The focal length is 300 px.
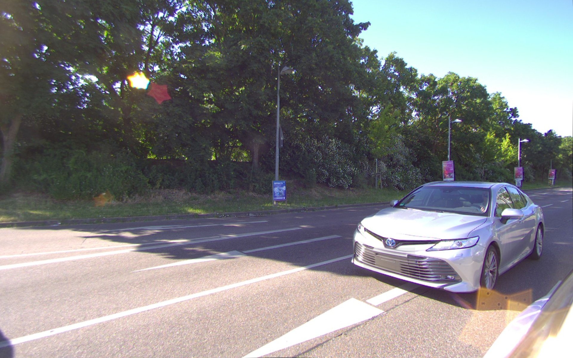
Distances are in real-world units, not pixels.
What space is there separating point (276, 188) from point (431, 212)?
9.31 m

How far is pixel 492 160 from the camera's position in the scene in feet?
143

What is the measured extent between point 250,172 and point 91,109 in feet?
27.6

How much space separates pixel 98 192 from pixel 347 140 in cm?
1848

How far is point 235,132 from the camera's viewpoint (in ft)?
51.0

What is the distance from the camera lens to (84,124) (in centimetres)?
1537

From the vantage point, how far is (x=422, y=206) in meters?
5.08

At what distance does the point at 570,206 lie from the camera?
15.8m

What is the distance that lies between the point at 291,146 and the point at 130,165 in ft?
32.7

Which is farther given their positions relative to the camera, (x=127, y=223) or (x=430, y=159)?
(x=430, y=159)

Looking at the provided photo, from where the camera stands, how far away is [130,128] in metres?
17.3

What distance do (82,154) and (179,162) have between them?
483 centimetres

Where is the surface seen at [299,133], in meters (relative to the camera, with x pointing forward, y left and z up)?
(21.81, -1.22, 3.01)

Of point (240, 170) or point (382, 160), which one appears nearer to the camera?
point (240, 170)

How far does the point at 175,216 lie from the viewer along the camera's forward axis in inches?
413

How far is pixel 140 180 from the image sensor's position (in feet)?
42.2

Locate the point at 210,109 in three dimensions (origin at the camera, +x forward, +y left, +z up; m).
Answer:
(12.99, 3.18, 2.77)

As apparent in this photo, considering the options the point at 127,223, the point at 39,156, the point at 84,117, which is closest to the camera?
the point at 127,223

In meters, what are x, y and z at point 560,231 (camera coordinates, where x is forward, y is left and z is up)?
(8.34, -7.81, -1.52)

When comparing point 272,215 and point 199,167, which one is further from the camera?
point 199,167

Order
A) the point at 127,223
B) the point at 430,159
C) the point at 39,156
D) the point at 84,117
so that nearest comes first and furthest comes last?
the point at 127,223 < the point at 39,156 < the point at 84,117 < the point at 430,159

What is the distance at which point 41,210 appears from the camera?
33.0 ft

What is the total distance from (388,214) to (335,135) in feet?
72.0
